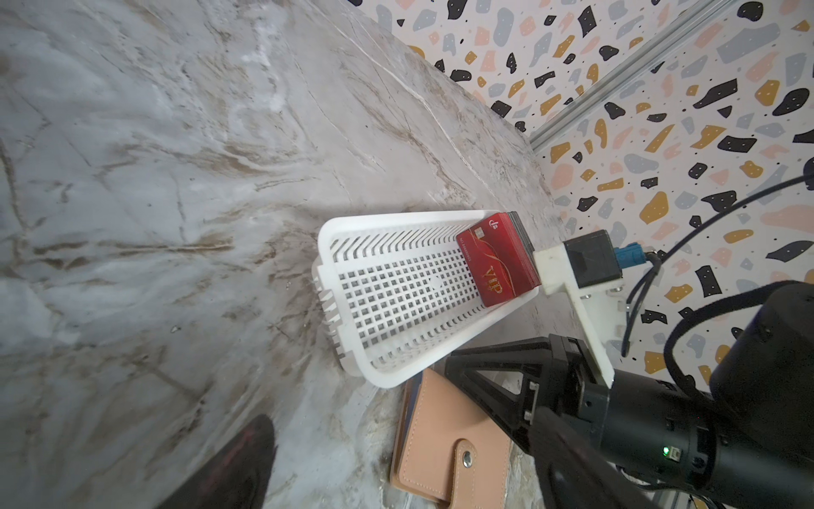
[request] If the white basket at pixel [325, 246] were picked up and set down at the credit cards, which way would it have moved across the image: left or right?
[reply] right
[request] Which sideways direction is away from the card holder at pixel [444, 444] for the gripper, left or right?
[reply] left
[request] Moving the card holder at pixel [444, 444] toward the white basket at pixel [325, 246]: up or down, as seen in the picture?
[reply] up
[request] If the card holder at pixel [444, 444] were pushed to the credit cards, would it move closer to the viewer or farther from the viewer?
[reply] farther
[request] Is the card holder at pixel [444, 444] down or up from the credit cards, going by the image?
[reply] down
